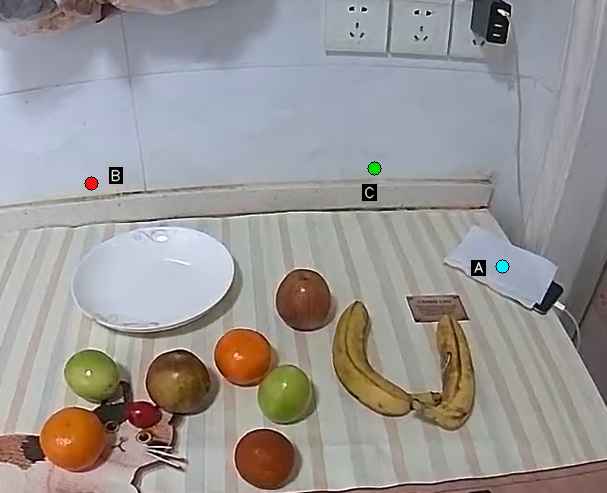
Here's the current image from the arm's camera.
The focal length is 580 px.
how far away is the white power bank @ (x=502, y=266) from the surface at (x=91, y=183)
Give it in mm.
Just about 612mm.
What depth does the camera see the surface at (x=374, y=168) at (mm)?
Around 896mm.
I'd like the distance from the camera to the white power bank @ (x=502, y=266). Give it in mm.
Somewhere near 792mm.
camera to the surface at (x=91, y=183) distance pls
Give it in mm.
839mm.
